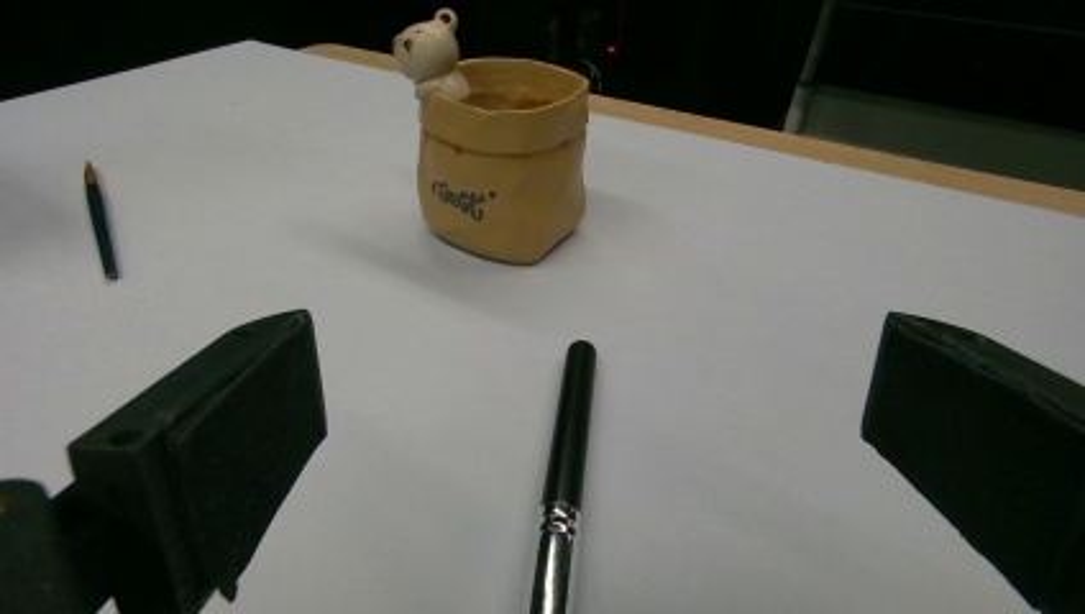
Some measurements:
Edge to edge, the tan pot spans 75 mm.
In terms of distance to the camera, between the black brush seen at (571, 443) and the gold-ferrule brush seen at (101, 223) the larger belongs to the gold-ferrule brush.
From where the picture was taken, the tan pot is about 239 mm away.
